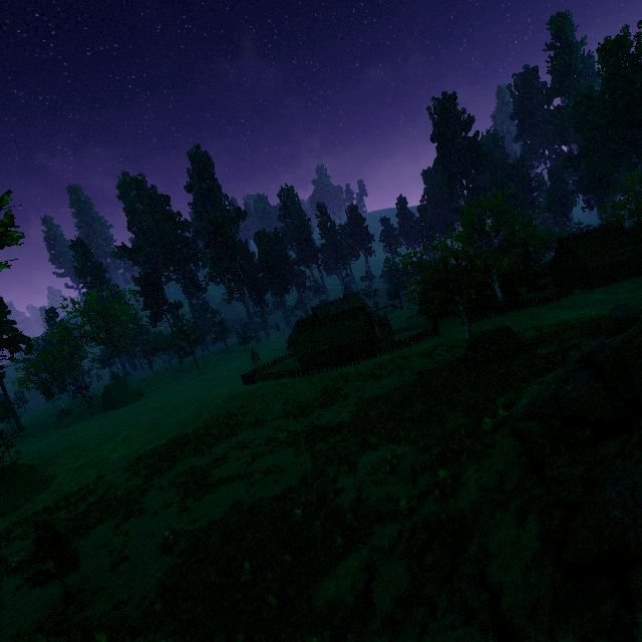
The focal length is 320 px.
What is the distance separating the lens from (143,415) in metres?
50.3

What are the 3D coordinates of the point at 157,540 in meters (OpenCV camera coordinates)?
(-8.16, 10.97, 16.06)

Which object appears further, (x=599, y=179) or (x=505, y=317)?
(x=599, y=179)

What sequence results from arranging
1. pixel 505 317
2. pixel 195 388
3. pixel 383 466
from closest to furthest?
pixel 383 466 < pixel 505 317 < pixel 195 388

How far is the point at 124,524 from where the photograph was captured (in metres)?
19.5

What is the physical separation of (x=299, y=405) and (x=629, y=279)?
160 ft

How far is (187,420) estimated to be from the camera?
38375 mm

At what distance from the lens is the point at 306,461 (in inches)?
739

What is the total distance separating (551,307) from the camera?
42.9 metres

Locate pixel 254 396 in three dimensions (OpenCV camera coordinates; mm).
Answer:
(-7838, 8899, 37719)

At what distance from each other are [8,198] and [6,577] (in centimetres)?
2257

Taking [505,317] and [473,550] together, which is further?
[505,317]

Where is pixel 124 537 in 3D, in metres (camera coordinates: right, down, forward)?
(-10.75, 11.85, 17.59)

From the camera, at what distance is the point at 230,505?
55.9 ft

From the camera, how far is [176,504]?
19.7 m

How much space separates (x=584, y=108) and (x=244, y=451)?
4277 inches

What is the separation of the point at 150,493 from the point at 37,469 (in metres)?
20.3

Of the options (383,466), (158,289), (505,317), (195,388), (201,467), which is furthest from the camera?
(158,289)

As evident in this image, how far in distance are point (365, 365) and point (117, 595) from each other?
3052 centimetres

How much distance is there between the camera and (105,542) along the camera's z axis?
58.7 feet

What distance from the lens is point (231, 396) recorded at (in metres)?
40.2

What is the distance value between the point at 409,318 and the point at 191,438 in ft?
157

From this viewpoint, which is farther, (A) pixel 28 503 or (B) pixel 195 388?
(B) pixel 195 388
